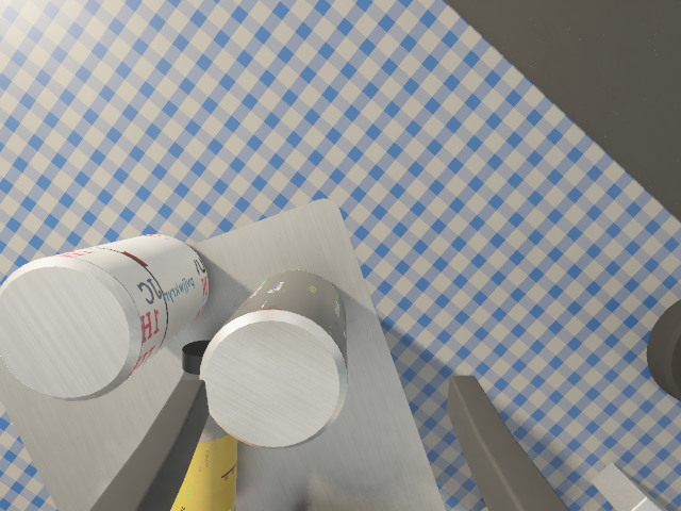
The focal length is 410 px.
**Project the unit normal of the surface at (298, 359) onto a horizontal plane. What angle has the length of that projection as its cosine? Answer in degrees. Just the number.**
90

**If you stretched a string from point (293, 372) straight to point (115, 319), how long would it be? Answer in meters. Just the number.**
0.088

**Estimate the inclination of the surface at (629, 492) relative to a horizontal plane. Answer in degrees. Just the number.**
90

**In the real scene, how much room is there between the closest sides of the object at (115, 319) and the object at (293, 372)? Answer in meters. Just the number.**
0.030

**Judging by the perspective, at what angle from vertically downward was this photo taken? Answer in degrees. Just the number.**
9

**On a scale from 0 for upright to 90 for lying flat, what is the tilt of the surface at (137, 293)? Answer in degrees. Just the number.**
0

